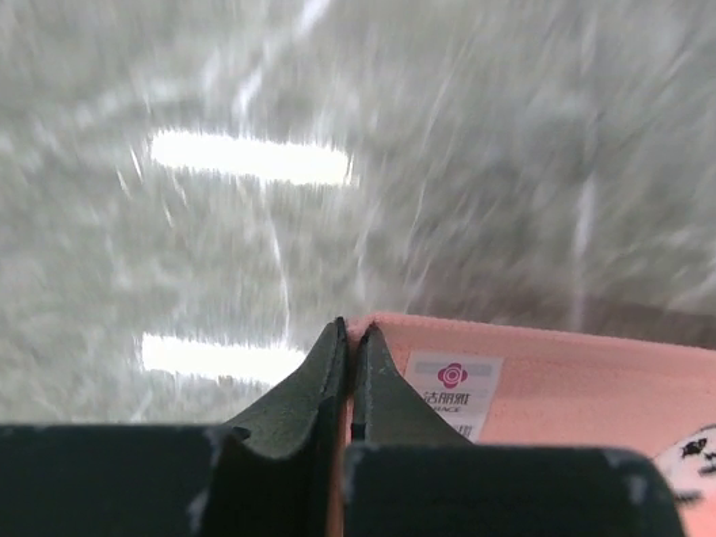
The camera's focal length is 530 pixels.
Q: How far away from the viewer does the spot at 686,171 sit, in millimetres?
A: Roughly 207 mm.
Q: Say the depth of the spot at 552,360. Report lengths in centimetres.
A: Roughly 19.5 cm.
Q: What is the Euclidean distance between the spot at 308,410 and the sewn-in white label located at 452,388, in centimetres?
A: Roughly 10.7 cm.
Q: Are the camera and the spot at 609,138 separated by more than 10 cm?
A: Yes.
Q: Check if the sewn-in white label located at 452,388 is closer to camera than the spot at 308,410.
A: No.
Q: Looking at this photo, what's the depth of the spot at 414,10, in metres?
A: Roughly 0.201 m.
